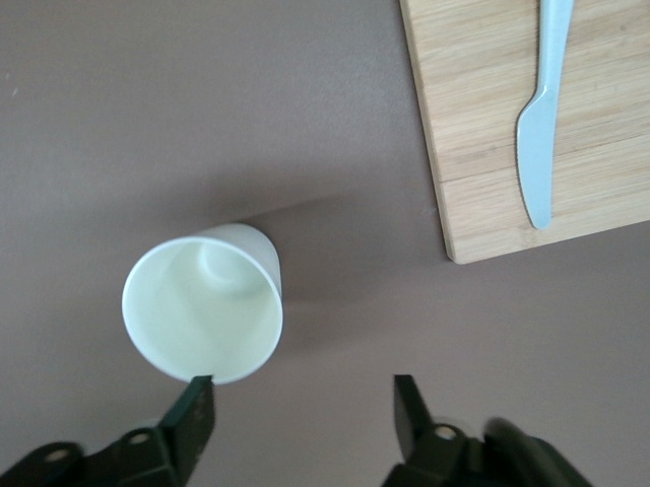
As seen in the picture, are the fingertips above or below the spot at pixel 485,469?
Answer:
The fingertips appear above the spot at pixel 485,469 in the picture.
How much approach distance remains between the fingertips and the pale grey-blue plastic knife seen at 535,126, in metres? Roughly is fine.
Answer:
0.08 m more.
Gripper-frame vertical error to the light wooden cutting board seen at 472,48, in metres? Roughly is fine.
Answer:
The up/down offset of the light wooden cutting board seen at 472,48 from the tool axis, in the tool frame, is 0.16 m up.
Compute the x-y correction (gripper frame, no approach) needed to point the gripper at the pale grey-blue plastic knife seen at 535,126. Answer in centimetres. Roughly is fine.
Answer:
Move the gripper 14 cm to the right and 12 cm up.
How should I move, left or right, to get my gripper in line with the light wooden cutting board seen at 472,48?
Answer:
Easy: right.
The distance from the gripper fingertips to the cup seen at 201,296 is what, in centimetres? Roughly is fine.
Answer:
Roughly 12 cm.
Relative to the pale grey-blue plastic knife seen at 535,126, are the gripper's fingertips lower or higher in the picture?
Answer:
The gripper's fingertips are lower in the picture.
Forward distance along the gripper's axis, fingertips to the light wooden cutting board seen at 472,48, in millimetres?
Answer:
Close to 79 mm.
